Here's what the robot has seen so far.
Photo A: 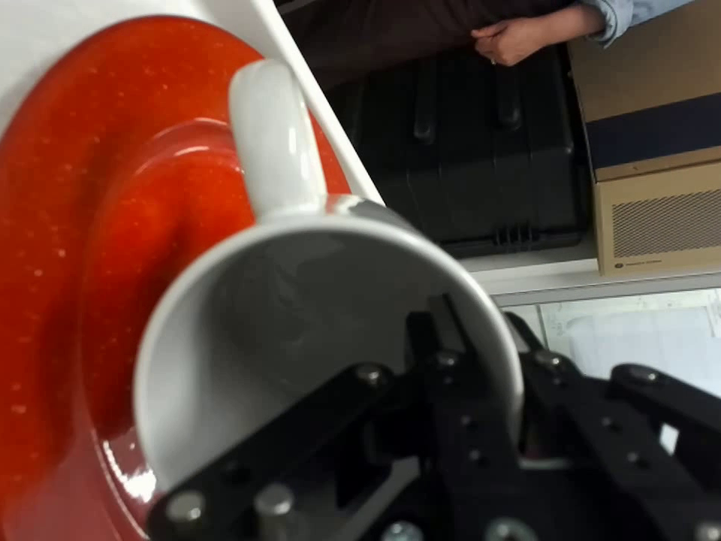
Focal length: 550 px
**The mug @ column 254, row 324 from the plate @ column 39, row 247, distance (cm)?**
That's roughly 7.4 cm.

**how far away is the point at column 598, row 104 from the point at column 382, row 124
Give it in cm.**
I'd say 52.3 cm.

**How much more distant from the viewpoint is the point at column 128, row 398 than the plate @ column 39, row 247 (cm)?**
Roughly 3.4 cm farther from the camera.

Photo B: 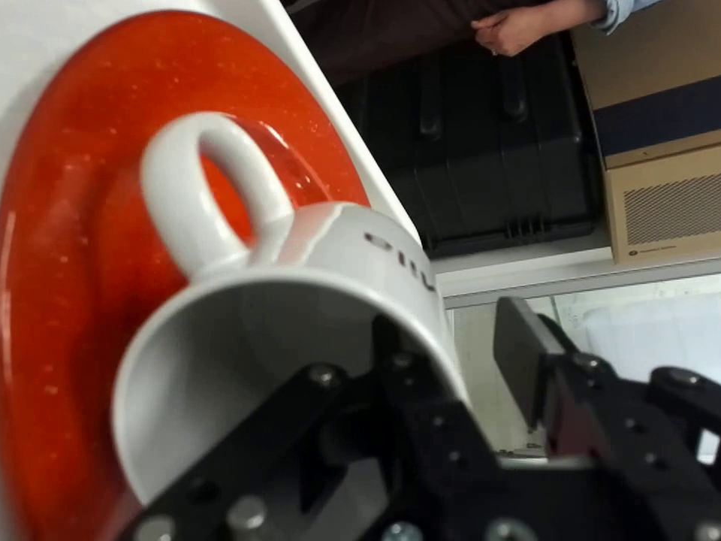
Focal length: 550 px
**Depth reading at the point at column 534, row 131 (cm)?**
128.1 cm or so.

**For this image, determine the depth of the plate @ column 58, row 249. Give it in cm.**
Somewhere near 13.4 cm.

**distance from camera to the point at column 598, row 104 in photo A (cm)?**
It's roughly 130.6 cm from the lens.

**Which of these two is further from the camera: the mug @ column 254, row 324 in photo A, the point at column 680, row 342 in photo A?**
The point at column 680, row 342 in photo A is further away.

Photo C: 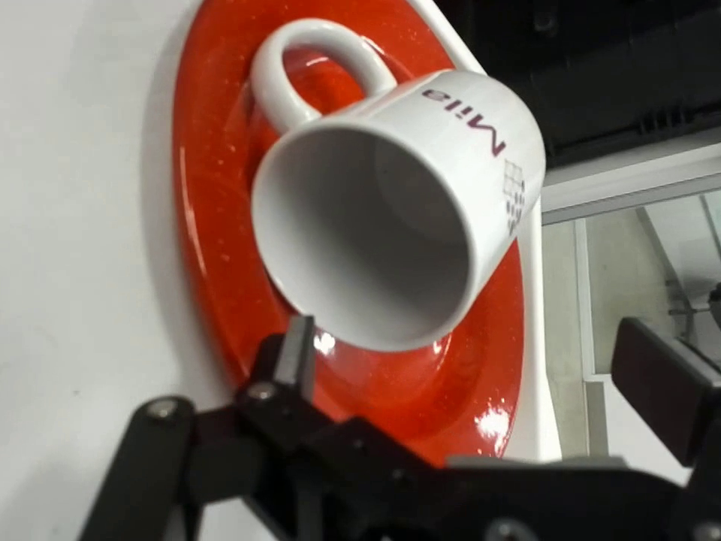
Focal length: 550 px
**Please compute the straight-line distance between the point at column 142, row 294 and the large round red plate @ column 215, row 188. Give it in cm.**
I'd say 3.9 cm.

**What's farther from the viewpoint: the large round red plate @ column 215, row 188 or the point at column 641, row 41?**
The point at column 641, row 41, it's more distant.

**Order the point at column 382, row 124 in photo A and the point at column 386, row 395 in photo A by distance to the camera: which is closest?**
The point at column 386, row 395 in photo A is nearer the lens.

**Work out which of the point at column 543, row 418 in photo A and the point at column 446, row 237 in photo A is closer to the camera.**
That would be the point at column 543, row 418 in photo A.

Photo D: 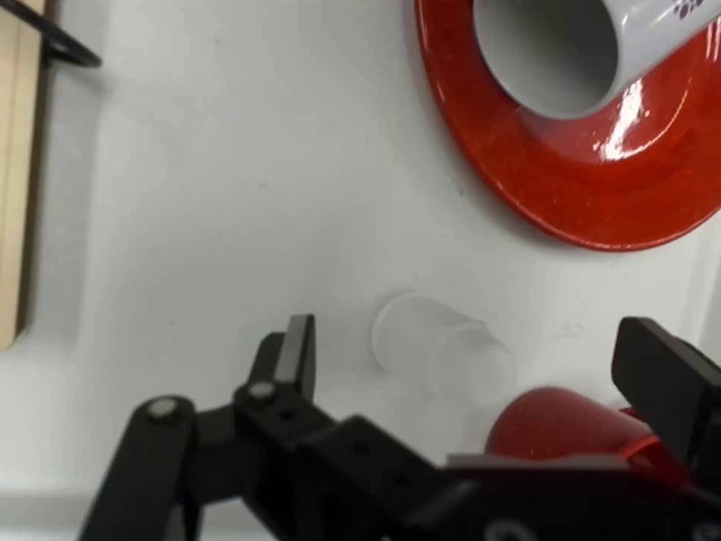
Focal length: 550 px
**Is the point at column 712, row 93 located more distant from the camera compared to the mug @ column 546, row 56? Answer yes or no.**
yes

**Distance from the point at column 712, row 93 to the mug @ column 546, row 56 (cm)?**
13.7 cm

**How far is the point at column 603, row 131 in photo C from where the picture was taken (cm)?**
Around 141.6 cm.

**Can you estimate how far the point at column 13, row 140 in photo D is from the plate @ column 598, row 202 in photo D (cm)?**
They're about 27.4 cm apart.

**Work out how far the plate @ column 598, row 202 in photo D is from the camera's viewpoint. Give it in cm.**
I'd estimate 30.3 cm.

